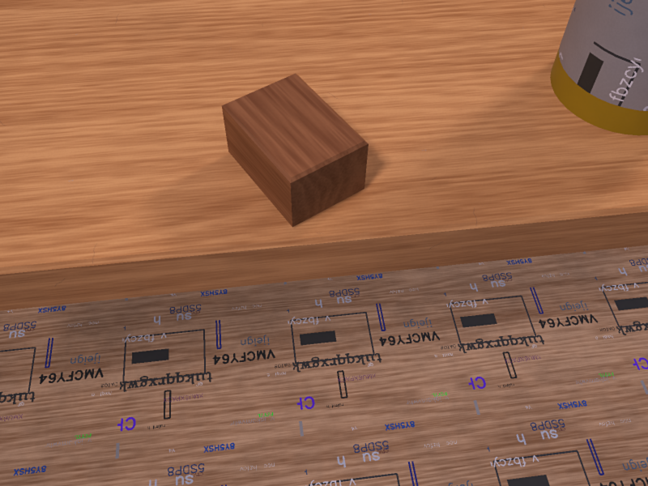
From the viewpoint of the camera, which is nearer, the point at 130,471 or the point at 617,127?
the point at 617,127

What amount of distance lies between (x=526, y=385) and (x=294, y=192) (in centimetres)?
103.6

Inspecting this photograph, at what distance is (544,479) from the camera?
3.552 ft

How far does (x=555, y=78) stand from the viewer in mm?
324

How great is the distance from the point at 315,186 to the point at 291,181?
0.015m

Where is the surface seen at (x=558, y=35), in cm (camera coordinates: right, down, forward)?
(12.6, -11.1, 35.3)

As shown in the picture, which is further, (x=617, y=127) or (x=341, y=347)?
(x=341, y=347)

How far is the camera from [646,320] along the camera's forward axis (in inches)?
49.75

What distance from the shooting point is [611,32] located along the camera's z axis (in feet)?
0.912

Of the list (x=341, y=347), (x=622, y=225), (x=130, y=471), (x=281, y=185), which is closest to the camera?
(x=281, y=185)

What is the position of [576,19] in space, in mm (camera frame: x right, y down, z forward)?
(114, -101, 297)

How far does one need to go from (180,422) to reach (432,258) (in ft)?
3.093

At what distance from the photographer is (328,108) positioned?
27.3 cm

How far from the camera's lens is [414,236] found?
0.276 meters

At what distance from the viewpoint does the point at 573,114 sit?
316mm

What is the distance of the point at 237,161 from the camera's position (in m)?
0.293

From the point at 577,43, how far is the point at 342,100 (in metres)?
0.110
